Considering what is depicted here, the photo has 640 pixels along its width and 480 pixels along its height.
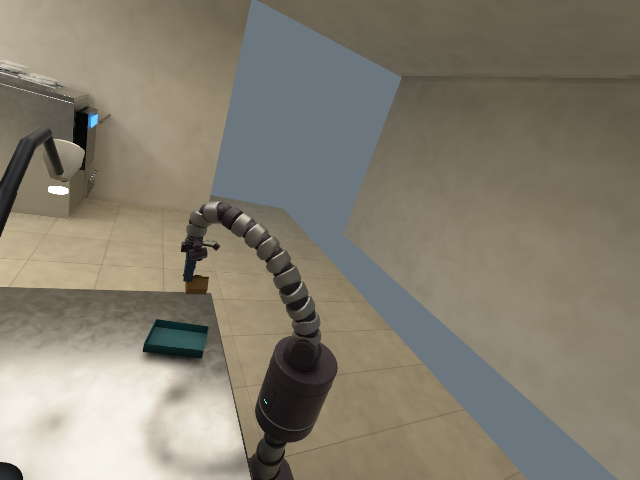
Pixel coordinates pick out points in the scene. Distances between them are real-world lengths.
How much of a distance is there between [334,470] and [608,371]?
9.484 ft

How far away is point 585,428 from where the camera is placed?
10.193 feet

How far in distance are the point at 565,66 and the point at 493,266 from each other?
94.32 inches

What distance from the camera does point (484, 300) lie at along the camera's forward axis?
4148 mm

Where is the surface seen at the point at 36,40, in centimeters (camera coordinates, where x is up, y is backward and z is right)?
(244.3, -375.9, -347.1)

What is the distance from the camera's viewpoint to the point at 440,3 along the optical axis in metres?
2.964

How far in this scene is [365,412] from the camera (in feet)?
8.663

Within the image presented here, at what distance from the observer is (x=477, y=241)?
4.332 m

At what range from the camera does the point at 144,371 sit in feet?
4.295

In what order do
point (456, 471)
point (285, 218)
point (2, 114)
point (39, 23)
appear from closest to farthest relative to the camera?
point (456, 471) < point (2, 114) < point (39, 23) < point (285, 218)

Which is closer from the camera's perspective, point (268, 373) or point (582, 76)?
point (268, 373)

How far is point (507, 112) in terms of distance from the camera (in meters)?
4.178

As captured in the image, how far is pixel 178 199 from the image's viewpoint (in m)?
5.251

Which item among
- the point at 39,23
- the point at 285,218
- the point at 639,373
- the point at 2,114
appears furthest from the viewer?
the point at 285,218

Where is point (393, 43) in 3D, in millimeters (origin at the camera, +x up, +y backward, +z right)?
(2865, -4476, 1072)

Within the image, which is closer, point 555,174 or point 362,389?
point 362,389

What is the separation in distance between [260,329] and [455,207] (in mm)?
3403

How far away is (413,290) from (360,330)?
72.05 inches

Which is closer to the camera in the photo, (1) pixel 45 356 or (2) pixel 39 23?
(1) pixel 45 356

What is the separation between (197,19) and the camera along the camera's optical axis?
430.7cm

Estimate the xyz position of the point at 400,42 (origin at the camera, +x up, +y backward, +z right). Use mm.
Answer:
(2793, -4340, 1138)

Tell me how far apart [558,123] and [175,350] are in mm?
4547

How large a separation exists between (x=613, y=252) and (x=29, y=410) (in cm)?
445.0
